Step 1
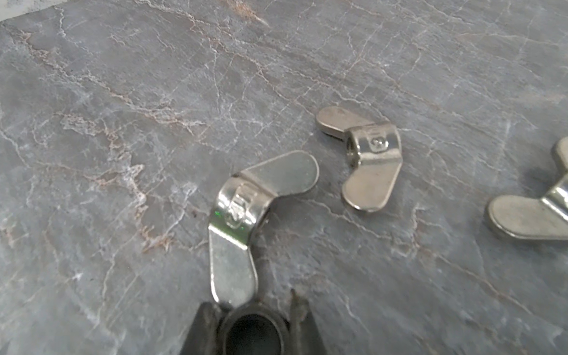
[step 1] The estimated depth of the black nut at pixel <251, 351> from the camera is 8.0 centimeters.
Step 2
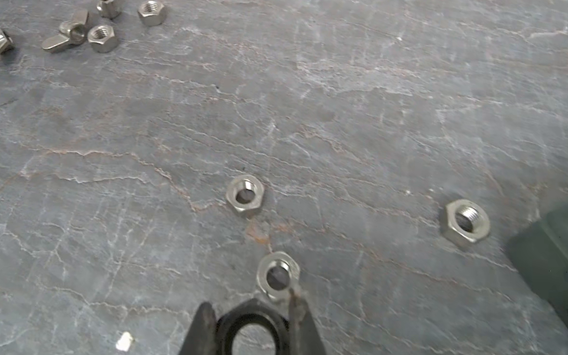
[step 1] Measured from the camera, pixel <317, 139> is 14.6 centimeters away.
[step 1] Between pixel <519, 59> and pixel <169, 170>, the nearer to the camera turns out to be pixel <169, 170>.
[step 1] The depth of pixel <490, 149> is 14.9 centimeters.
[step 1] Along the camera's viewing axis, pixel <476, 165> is 14.4 centimeters out.
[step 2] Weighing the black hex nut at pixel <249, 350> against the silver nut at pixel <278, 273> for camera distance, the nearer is the black hex nut.
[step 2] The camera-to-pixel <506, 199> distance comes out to 23.4 centimeters.
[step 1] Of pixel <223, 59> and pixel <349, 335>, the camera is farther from pixel <223, 59>.
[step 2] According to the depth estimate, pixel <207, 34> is 29.7 centimeters from the camera.
